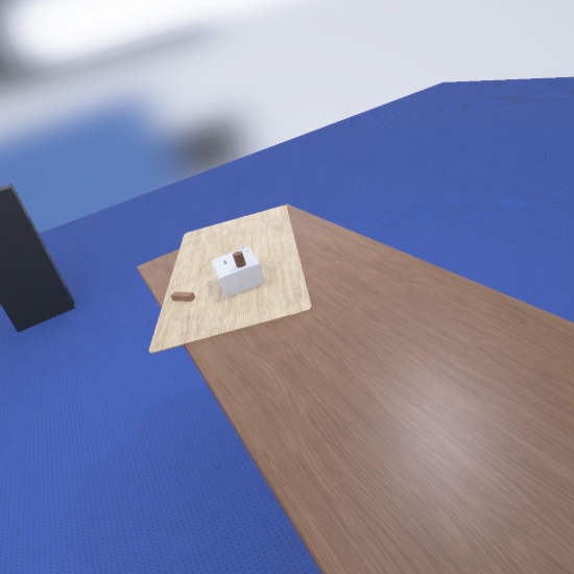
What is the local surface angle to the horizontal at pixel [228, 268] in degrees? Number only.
1
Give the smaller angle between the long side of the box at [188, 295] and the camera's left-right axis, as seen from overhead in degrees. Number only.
29
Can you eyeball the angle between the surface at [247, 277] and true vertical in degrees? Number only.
0
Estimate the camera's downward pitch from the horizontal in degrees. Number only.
27
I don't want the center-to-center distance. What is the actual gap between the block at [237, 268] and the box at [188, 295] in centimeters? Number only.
6
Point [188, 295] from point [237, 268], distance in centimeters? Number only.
13
